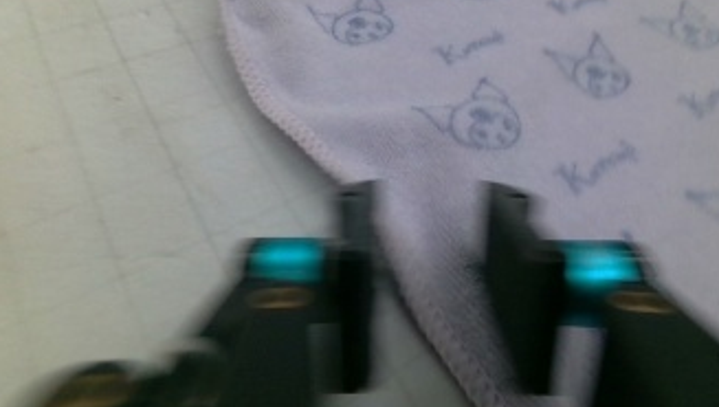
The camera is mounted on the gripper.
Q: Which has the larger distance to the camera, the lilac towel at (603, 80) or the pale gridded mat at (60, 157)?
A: Looks like the lilac towel.
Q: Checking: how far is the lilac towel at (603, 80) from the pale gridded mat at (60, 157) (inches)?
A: Straight line: 6.3 inches.
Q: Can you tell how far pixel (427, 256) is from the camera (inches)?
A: Maybe 3.8 inches.
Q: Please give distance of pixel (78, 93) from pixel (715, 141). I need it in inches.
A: About 7.3 inches.
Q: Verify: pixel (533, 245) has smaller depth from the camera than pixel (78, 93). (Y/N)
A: Y
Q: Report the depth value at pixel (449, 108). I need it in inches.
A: Close to 5.0 inches.
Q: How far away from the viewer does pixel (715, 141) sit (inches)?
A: 5.3 inches from the camera.
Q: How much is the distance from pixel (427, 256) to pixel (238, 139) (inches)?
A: Close to 2.6 inches.
